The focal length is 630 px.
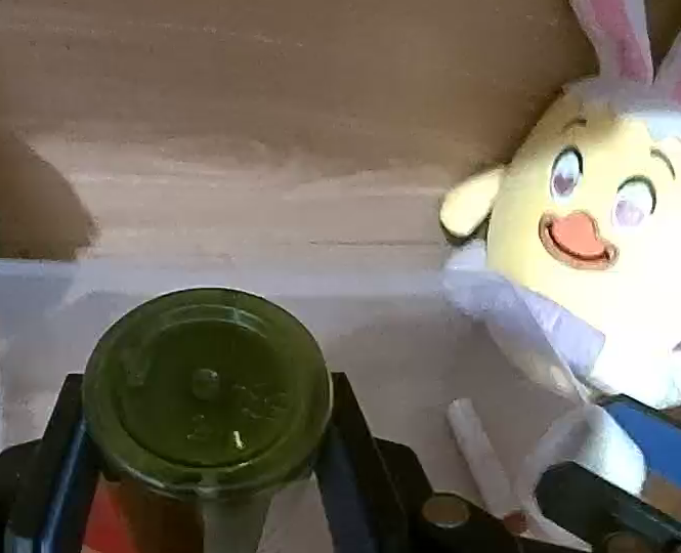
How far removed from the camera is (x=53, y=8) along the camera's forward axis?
0.23 meters

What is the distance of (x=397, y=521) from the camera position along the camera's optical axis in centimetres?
8.2

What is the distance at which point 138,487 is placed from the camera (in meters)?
0.09

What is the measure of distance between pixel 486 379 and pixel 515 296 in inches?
1.86

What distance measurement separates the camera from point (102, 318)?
0.771 ft

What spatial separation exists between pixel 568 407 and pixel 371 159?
18.4 centimetres

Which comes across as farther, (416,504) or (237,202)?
(237,202)

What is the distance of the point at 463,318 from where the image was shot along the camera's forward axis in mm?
335

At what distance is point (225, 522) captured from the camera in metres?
0.10

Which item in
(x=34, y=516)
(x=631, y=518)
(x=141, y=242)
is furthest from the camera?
(x=141, y=242)

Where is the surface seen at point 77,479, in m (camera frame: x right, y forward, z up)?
(-0.039, 0.087, -0.032)

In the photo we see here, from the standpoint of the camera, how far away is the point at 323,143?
1.151 feet

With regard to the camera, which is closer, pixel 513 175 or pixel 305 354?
pixel 305 354

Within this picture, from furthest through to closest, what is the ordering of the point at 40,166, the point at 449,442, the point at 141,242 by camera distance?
1. the point at 141,242
2. the point at 449,442
3. the point at 40,166

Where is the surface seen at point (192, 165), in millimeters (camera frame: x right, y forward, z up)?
(-78, 325, 59)

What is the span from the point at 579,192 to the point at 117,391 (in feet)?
0.93

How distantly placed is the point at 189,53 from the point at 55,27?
6.6 centimetres

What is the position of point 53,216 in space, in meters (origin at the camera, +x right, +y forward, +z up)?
(-0.152, 0.310, 0.031)

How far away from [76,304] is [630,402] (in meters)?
0.20

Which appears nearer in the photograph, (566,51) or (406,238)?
(566,51)

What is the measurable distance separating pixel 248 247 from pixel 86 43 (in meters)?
0.17

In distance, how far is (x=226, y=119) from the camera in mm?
314

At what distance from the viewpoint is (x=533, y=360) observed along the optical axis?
307 millimetres
